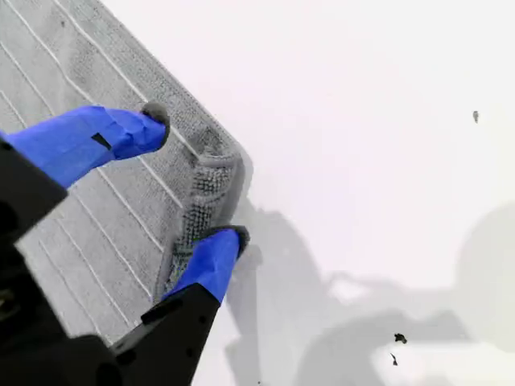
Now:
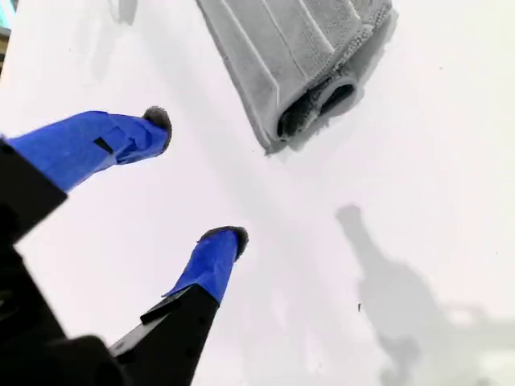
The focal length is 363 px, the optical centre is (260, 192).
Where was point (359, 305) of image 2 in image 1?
out of view
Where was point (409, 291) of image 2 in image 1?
out of view
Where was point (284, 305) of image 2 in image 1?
out of view
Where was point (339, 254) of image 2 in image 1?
out of view
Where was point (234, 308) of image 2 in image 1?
out of view
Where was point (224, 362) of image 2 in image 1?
out of view
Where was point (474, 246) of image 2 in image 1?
out of view
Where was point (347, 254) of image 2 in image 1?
out of view
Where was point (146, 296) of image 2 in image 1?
out of view
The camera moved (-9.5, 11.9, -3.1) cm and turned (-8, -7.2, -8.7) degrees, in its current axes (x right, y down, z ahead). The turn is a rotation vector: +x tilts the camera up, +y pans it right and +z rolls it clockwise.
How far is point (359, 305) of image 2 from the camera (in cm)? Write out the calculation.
Match in image 1: out of view, so can't triangulate
Depth by eye ≈ 23.8 cm
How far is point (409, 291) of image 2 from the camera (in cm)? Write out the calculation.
Match in image 1: out of view, so can't triangulate
Depth by eye ≈ 21.8 cm
